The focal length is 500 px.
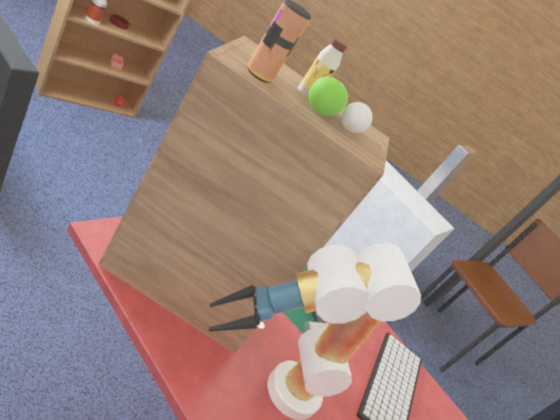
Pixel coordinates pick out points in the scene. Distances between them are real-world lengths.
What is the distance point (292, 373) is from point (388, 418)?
30.9 centimetres

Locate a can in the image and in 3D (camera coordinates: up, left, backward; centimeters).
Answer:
(279, 41), at (28.1, 0.1, -82.5)

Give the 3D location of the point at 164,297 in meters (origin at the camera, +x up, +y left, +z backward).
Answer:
(-0.193, 0.255, -1.097)

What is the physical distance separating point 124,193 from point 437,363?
1.899 meters

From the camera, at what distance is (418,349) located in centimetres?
274.0

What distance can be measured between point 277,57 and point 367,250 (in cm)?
38.4

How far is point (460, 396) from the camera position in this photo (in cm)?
262.5

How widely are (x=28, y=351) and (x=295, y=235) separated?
1116 mm

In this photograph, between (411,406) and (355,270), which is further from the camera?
(411,406)

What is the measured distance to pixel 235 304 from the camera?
105.8 cm

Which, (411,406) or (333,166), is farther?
(411,406)

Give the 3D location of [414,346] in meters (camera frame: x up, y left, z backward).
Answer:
(-0.758, -0.746, -2.735)

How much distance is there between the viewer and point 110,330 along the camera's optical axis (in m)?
1.793

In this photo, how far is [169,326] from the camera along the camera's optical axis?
42.57 inches

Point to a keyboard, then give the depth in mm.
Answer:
[391,388], 1292 mm

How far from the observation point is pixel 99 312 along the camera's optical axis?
1.826 metres

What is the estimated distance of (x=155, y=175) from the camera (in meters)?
0.962

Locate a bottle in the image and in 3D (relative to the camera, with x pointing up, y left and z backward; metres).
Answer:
(324, 65), at (0.266, -0.082, -0.907)

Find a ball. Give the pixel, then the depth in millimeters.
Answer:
(356,117), 887 millimeters

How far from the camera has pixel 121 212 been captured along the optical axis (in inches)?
89.62
